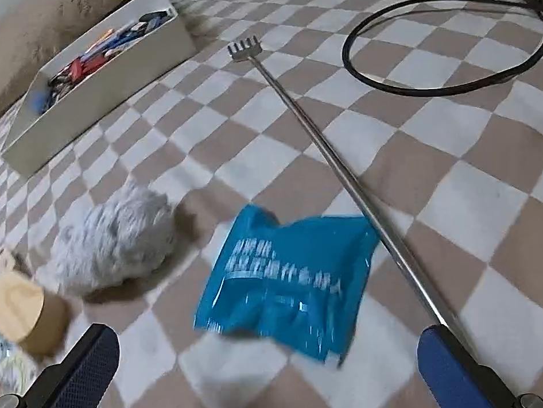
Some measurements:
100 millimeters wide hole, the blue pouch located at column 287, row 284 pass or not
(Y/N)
Y

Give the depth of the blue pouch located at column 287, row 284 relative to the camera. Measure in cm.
13.2 centimeters

